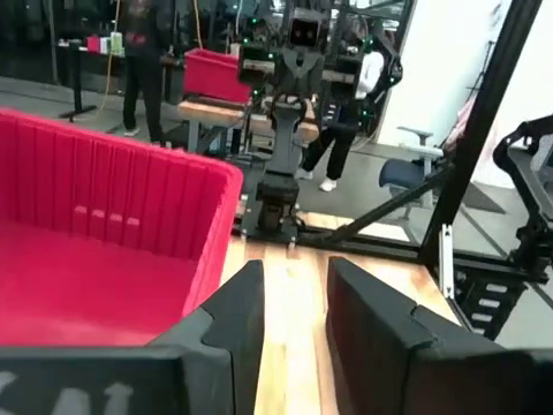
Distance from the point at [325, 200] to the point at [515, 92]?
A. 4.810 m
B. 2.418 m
B
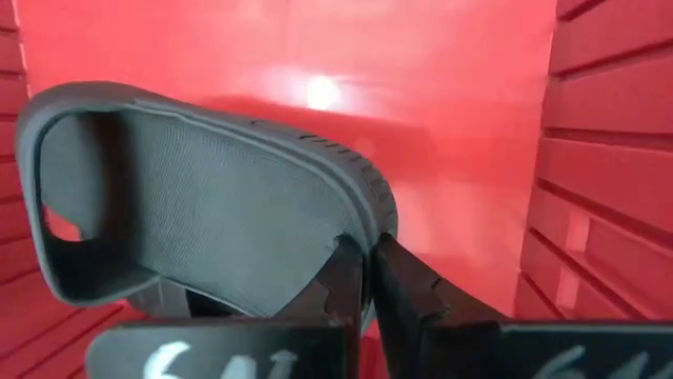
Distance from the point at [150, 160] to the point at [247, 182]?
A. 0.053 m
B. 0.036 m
A
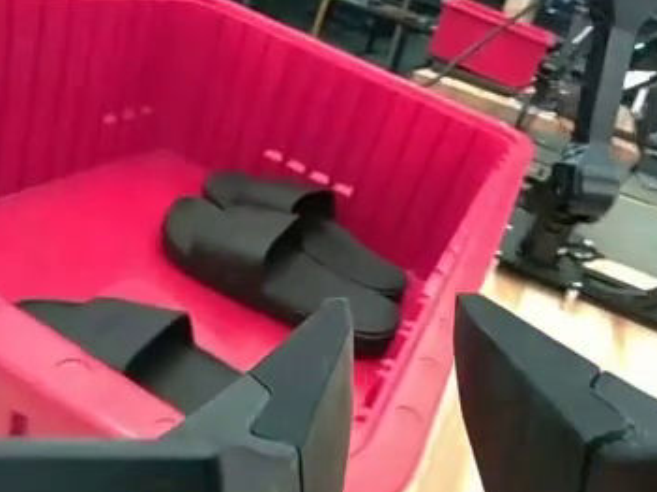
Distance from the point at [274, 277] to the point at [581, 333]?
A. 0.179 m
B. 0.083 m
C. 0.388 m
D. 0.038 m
C
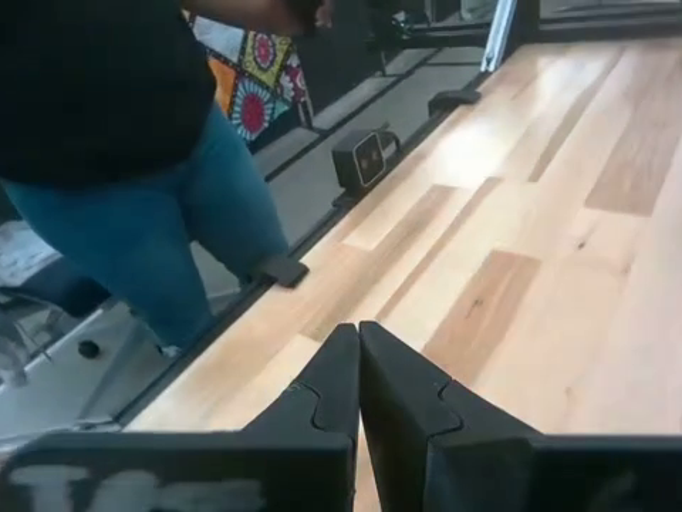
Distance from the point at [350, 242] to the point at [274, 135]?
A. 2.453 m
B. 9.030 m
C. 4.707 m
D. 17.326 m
A
